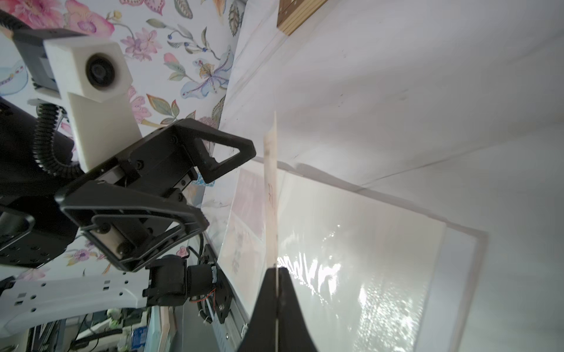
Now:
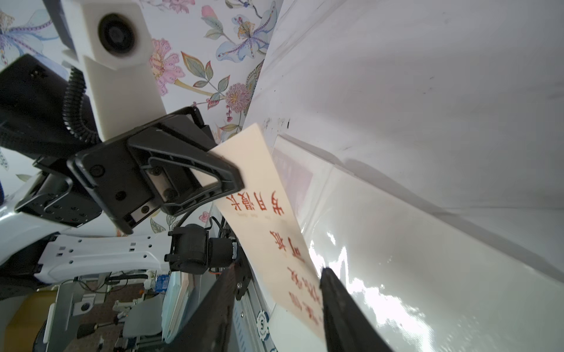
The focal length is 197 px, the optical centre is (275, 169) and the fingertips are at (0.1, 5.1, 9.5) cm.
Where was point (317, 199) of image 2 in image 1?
[278, 203]
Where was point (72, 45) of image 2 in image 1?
[54, 85]
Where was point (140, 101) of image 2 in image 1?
[119, 129]
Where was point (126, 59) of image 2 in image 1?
[109, 91]
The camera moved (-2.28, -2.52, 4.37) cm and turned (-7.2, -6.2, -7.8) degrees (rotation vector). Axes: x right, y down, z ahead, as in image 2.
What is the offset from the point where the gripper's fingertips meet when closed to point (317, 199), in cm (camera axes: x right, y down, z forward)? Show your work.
Same point in image 1: (278, 203)
Lens distortion: small
Corrected for the turn = (278, 203) rotated by (7.2, 6.2, 7.8) degrees = (296, 180)
Disparity in x = 296 - 317 = -21 px
Pixels from centre = 296 - 275 = 21 px
Depth = (focal length * move right - pixels from centre * move ahead) / disparity = (197 * (-2.28) - 21 * 4.37) / (-21) = (-449.16 - 91.77) / (-21) = -540.93 / (-21) = 25.8 cm
Right of the camera: about 5.5 cm
Down from the camera: about 3.7 cm
Offset = (right, down, depth) - fingertips = (5.5, 3.7, 25.8) - (0.1, 5.1, 9.5) = (5.4, -1.4, 16.3) cm
If I closed now, would that point be between the fingertips? no
